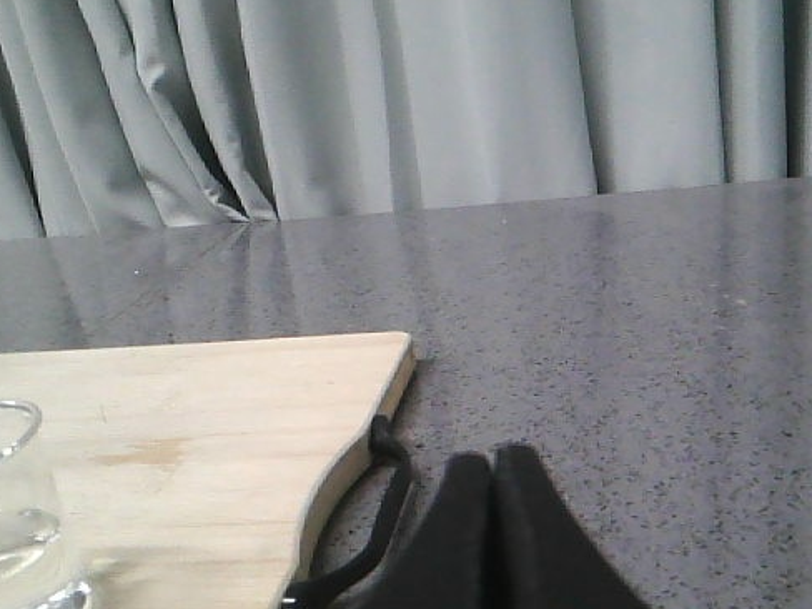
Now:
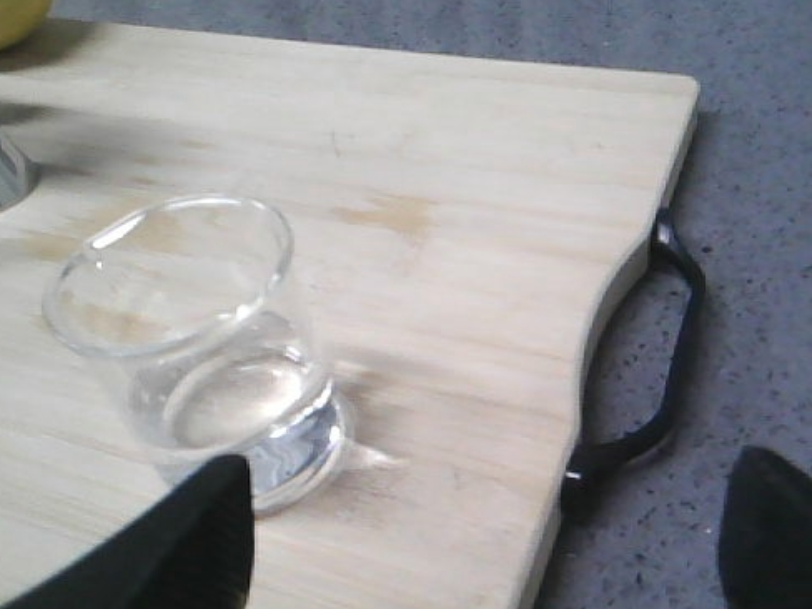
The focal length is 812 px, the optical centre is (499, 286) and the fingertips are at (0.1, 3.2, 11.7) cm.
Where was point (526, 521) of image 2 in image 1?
out of view
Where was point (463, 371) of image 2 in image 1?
[201, 546]
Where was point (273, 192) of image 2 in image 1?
[41, 454]
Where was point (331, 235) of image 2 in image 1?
[93, 475]
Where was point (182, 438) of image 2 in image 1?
out of view
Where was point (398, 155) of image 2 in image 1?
[158, 413]
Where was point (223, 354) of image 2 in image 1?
out of view
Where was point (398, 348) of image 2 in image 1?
[146, 541]
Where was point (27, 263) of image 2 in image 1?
out of view
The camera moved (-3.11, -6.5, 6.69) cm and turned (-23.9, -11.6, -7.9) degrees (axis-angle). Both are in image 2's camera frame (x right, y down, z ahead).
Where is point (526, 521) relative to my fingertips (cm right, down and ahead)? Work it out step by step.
Same point in image 1: out of view, so can't triangulate
Estimated depth: about 18.0 cm
Right of the camera = (x - centre x) * depth / focal length = (526 - 499) * 18.0 / 812 = 0.6 cm
Down from the camera = (y - centre y) * depth / focal length = (521 - 286) * 18.0 / 812 = 5.2 cm
Offset = (right, down, depth) - fingertips = (0.6, 5.2, 18.0) - (0.1, 3.2, 11.7) = (0.5, 2.0, 6.3) cm
Between the fingers? no
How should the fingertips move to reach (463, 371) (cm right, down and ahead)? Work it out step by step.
Same point in image 1: (201, 546)
Lens distortion: small
With the camera's turn undone = (201, 546) rotated by (23.9, 11.6, 7.9) degrees = (378, 166)
Parallax in y = 166 - 371 = -205 px
Pixels from centre = 166 - 286 = -120 px
Depth = (focal length * move down - pixels from centre * move ahead) / parallax = (812 * (-6.5) - (-120) * 6.69) / (-205) = (-5278 - (-802.8)) / (-205) = -4475.2 / (-205) = 21.8 cm
Right of the camera = (x - centre x) * depth / focal length = (463 - 499) * 21.8 / 812 = -1.0 cm
Down from the camera = (y - centre y) * depth / focal length = (371 - 286) * 21.8 / 812 = 2.3 cm
Offset = (right, down, depth) - fingertips = (-1.0, 2.3, 21.8) - (0.1, 3.2, 11.7) = (-1.1, -0.9, 10.1) cm
Between the fingers? no
